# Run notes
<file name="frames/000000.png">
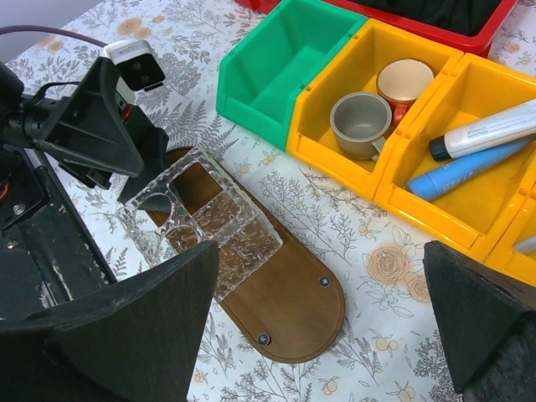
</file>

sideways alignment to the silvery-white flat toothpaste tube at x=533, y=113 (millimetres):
195 to the right
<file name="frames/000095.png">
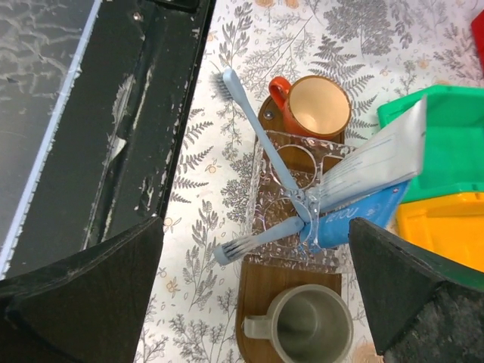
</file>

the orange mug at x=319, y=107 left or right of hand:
right
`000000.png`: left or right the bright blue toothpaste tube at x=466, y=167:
right
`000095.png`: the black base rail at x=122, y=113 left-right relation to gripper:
left
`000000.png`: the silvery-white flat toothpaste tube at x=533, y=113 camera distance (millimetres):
331
